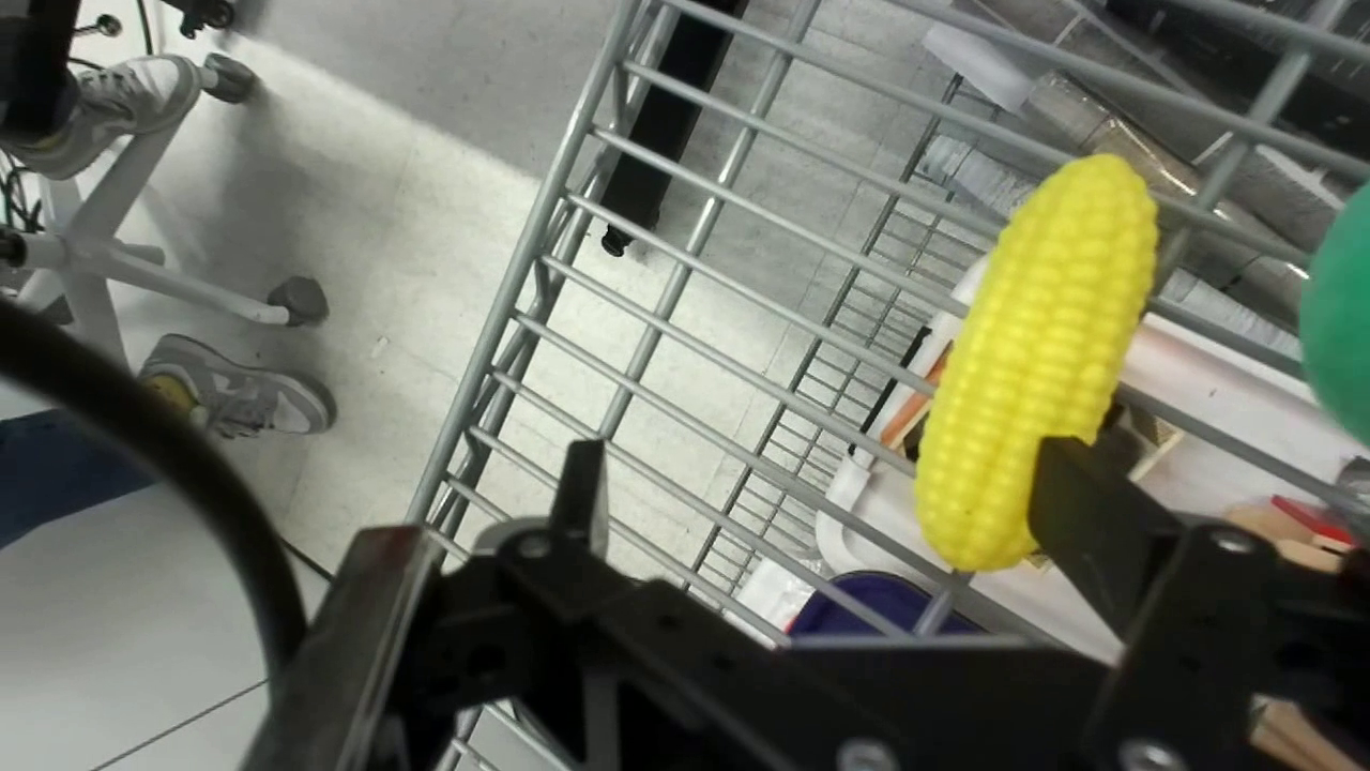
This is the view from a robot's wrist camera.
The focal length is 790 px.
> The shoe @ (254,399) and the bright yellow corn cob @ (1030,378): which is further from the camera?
The shoe
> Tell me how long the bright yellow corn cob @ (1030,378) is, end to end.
About 9.2 cm
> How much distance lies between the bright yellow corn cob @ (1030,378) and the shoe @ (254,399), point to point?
About 125.6 cm
